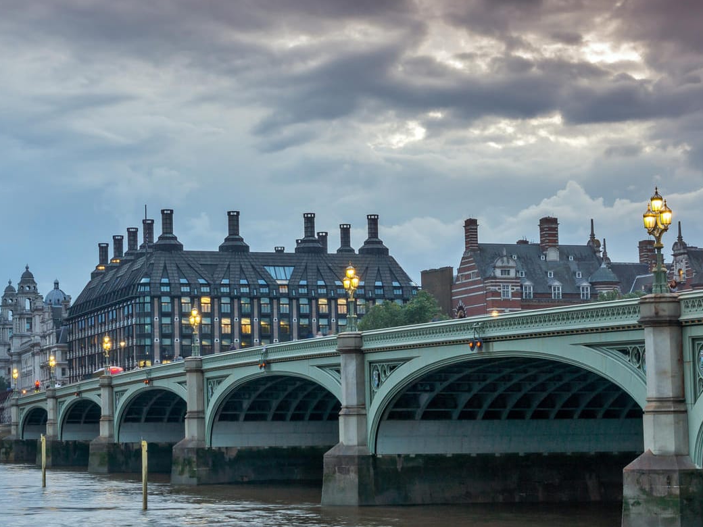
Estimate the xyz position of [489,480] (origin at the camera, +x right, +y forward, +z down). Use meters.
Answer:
(5.82, 65.14, 9.20)

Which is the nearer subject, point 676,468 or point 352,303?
point 676,468

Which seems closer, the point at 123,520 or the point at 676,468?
the point at 676,468

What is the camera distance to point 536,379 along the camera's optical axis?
61.4 m

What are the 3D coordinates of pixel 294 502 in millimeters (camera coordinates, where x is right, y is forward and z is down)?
(-2549, 67589, 10630)

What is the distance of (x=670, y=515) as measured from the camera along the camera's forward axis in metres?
42.0

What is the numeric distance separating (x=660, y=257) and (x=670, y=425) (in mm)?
5127

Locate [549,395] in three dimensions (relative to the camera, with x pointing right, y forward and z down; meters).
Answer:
(8.50, 66.26, 5.70)

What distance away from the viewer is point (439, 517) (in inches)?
2269

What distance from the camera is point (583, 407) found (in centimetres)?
6701

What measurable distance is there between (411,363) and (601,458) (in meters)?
13.6

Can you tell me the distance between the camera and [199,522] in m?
57.3

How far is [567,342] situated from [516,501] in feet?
59.4

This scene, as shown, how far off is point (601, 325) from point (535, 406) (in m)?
19.7

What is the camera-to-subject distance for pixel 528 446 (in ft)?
219

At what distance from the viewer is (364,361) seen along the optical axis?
6285 centimetres

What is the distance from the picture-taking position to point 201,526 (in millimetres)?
55361

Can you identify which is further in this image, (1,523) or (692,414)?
(1,523)

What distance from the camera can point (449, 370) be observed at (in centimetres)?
5878

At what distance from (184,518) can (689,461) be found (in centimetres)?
2370

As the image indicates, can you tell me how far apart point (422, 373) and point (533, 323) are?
899 cm
